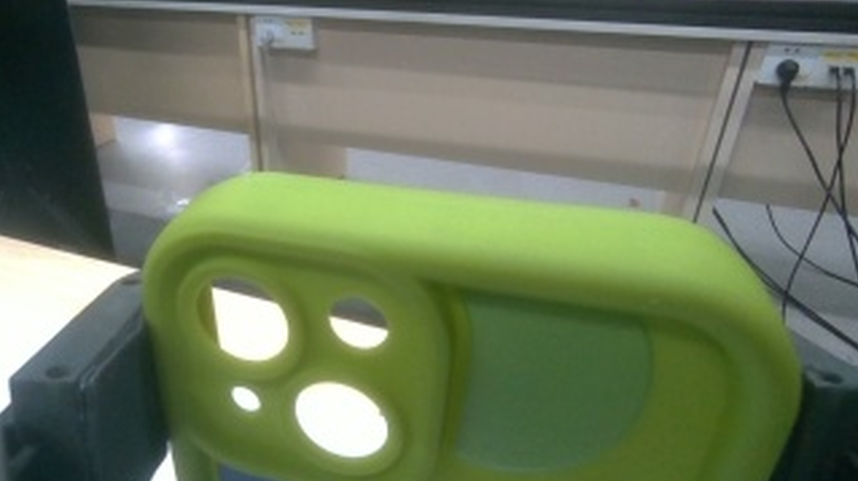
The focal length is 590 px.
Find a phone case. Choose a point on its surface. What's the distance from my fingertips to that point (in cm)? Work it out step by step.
Where the fingertips would meet: at (398, 289), depth ≈ 11.2 cm
Phone case: at (536, 433), depth ≈ 6.1 cm
Ahead = object depth - fingertip depth = 6.1 - 11.2 = -5.1 cm
Right of the fingertips ≈ 1.0 cm
Down from the fingertips ≈ 1.2 cm
Total distance = sqrt(ahead^2 + right^2 + down^2) = sqrt((-5.1)^2 + 1.0^2 + 1.2^2) = 5.3 cm
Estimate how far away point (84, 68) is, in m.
1.889
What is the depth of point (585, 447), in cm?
6.0
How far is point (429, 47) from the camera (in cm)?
146.1
